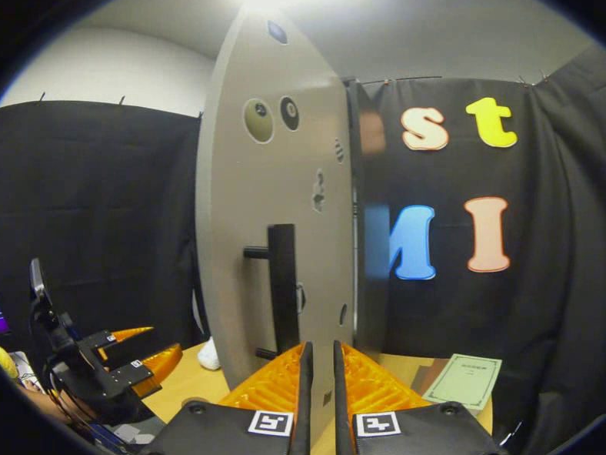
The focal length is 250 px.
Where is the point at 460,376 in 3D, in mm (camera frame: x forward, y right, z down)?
(406, 382, 415)

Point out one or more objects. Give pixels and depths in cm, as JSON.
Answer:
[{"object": "dark handle", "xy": [283, 289], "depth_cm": 15.2}]

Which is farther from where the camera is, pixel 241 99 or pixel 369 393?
pixel 241 99

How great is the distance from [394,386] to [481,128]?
0.975 m

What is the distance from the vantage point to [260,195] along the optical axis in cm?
18.3

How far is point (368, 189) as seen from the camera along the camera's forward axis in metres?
0.470

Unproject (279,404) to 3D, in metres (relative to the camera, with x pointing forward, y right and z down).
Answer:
(0.073, -0.011, 0.078)

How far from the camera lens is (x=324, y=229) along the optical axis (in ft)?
1.029

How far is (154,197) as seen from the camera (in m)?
1.138

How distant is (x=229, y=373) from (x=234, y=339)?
1.20 inches

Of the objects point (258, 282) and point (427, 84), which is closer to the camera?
point (258, 282)

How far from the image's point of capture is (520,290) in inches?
20.58

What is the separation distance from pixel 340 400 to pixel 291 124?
10.00 inches

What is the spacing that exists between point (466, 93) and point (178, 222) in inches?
56.53

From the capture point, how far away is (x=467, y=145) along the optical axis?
685 millimetres

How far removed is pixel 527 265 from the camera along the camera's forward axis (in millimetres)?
520

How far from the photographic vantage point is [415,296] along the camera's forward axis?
2.366 feet

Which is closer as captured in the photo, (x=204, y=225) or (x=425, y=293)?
(x=204, y=225)
